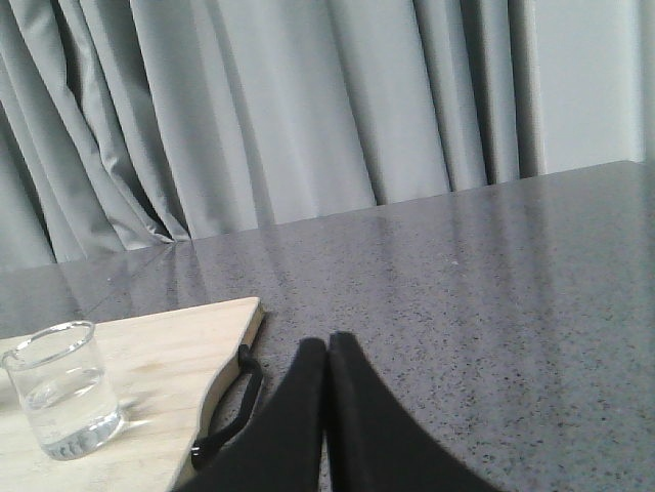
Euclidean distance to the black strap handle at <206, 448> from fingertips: 187mm
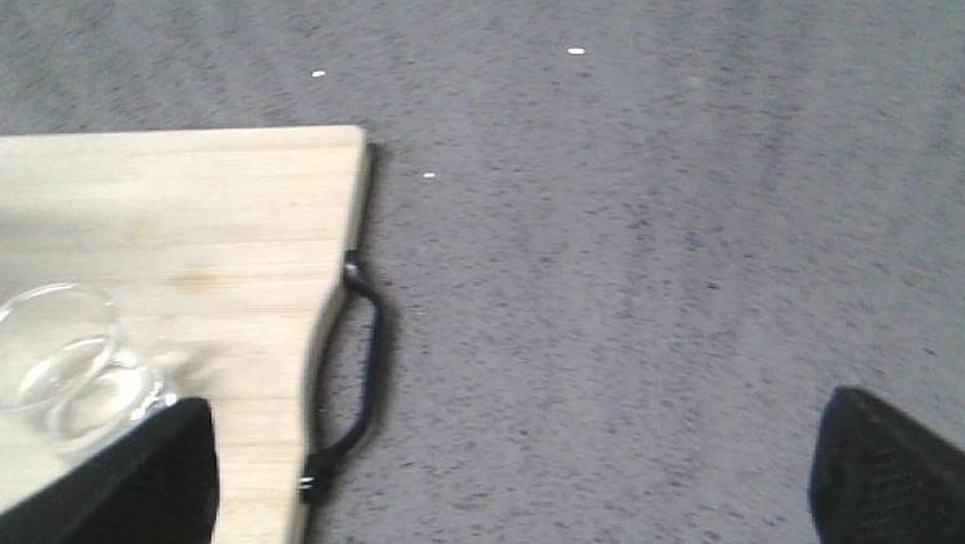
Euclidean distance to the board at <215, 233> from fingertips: 294mm
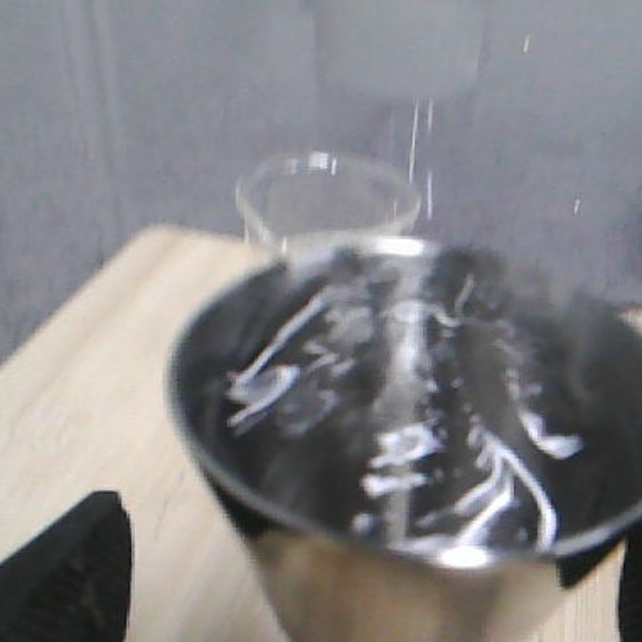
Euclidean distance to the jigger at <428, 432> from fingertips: 20mm
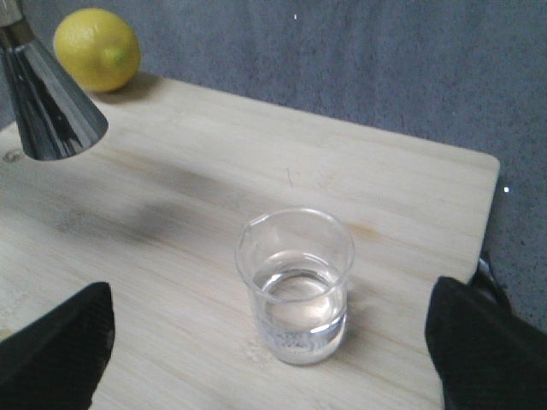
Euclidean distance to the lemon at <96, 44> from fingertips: 302mm
